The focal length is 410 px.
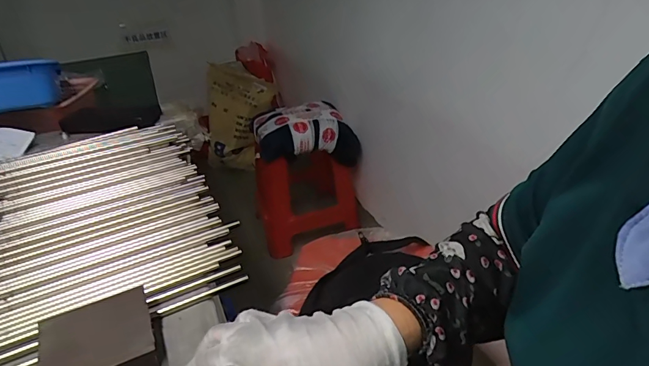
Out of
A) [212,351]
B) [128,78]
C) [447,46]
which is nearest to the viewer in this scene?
[212,351]

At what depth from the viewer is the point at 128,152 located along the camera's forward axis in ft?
1.854

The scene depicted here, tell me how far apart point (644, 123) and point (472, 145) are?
5.914ft

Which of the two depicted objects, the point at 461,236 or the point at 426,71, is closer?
the point at 461,236

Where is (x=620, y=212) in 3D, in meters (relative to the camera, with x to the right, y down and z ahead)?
(0.136, 0.013, 0.190)

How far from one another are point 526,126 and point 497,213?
1779 mm

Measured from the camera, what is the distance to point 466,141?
1898mm

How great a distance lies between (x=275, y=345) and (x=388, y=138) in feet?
5.049

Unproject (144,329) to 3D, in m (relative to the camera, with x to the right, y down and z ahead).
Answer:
(-0.136, 0.111, 0.313)

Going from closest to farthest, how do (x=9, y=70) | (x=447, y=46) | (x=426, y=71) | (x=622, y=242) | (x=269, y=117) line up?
(x=622, y=242) → (x=9, y=70) → (x=269, y=117) → (x=447, y=46) → (x=426, y=71)

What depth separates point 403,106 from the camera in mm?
1713

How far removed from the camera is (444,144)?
186.8 cm

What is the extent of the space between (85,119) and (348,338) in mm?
695

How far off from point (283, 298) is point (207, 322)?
1.269 ft

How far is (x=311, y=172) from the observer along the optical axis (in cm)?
169.3

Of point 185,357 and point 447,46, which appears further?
point 447,46

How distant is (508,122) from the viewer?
1937 mm

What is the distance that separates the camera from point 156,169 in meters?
0.556

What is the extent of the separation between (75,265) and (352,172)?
4.103 ft

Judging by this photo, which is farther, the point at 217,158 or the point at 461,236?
the point at 217,158

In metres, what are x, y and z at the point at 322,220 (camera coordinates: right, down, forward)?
(-0.006, 0.141, 1.575)

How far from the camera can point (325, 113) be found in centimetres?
148.5

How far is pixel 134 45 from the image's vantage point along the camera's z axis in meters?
2.168
